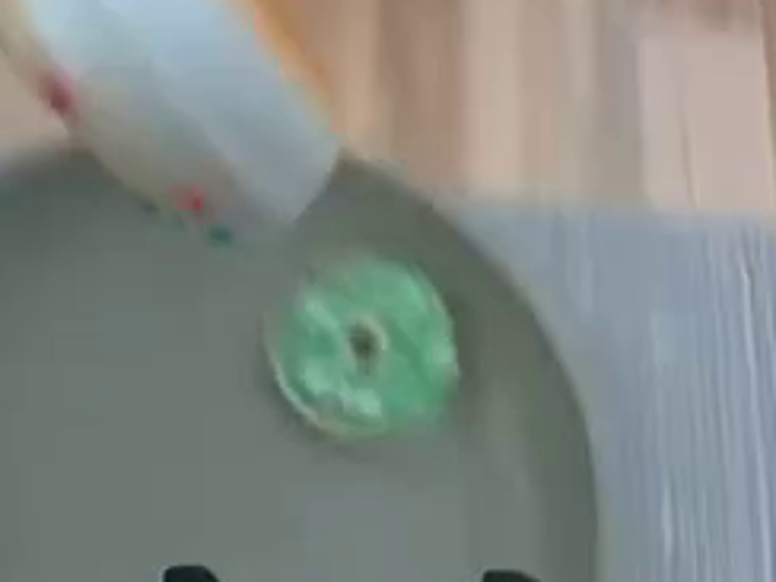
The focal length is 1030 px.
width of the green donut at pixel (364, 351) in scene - 4.9 cm
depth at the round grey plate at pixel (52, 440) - 26.6 cm
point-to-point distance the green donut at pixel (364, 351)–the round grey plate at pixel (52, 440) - 8.4 cm
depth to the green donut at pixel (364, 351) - 26.7 cm
